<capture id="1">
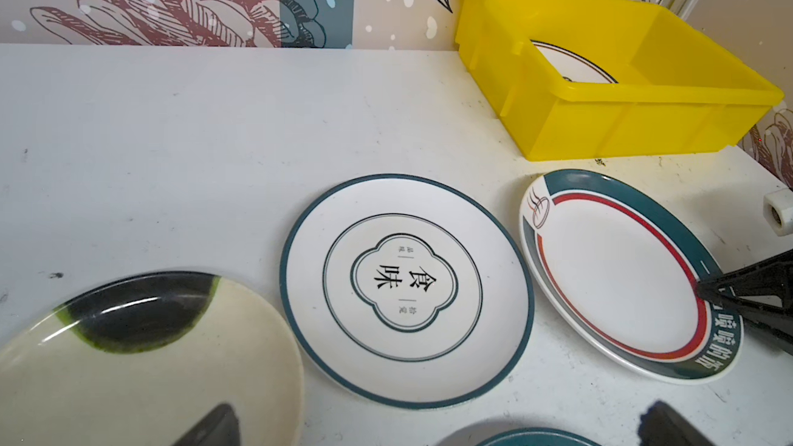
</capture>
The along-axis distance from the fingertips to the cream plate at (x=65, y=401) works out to 80 mm.
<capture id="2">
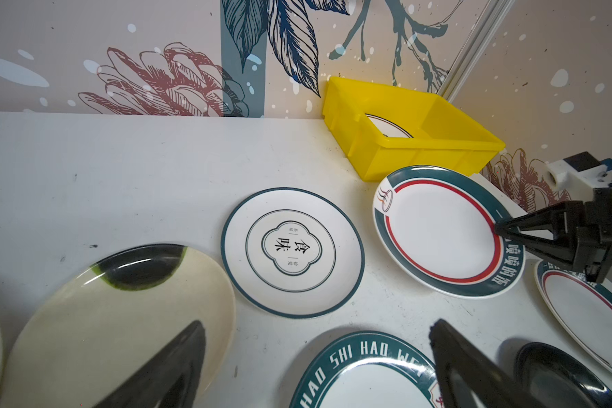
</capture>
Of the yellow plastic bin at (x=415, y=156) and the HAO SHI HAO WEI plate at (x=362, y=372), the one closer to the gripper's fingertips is the HAO SHI HAO WEI plate.
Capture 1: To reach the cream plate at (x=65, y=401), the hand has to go left.
